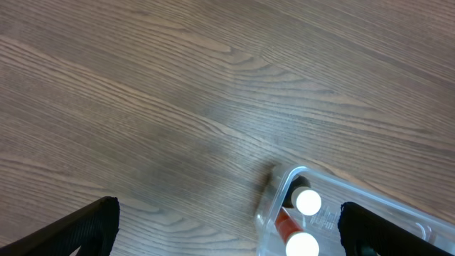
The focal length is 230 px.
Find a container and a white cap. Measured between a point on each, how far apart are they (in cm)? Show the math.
Container: pixel (435, 230), depth ≈ 39.5 cm
White cap: pixel (307, 244), depth ≈ 23.8 cm
Offset across the image ≈ 28.1 cm
Depth offset = 39.5 - 23.8 = 15.7 cm
Straight-line distance = √(offset across the image² + depth offset²) = √(28.1² + 15.7²) = 32.2 cm
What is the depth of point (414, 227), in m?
0.392
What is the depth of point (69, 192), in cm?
35.4
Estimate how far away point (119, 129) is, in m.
0.361
